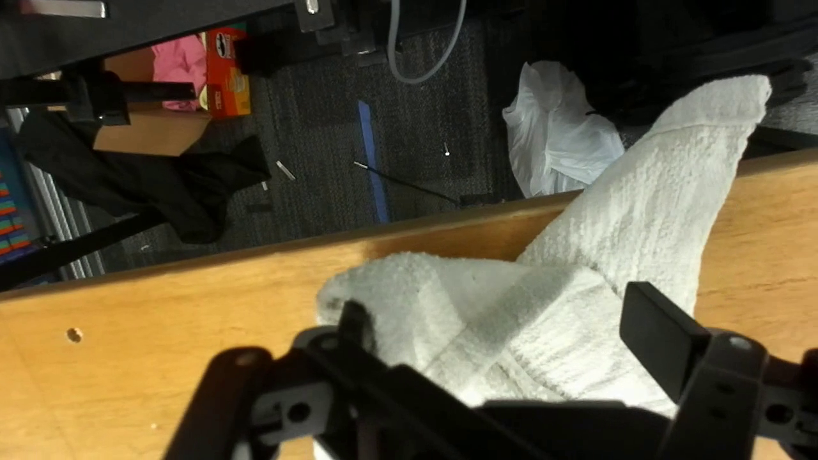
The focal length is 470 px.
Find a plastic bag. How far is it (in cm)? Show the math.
Position in the image: (563, 141)
Edge pixels: (508, 134), (603, 117)
Size in the image = √((603 − 508)² + (134 − 117)²) = 97 px
Physical size ≈ 20.4 cm
Depth = focal length × physical size / size in the image = 470 × 20.4 / 97 = 98.8 cm
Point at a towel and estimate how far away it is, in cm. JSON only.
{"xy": [501, 326], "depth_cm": 18.2}
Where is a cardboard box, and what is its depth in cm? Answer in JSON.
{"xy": [163, 131], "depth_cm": 99.9}
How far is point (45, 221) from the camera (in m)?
1.276
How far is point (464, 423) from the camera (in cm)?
8.1
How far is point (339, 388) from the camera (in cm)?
10.2
